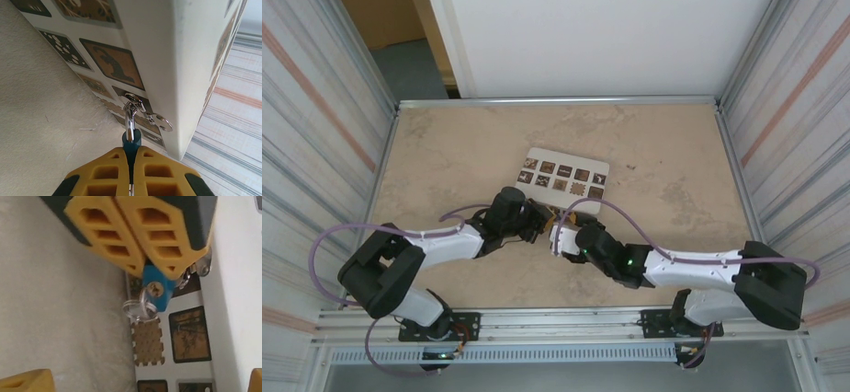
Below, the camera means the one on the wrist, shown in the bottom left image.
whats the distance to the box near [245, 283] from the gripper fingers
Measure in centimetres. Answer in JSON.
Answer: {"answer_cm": 9.7}
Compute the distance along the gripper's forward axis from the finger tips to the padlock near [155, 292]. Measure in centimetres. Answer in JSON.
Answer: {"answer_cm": 5.3}
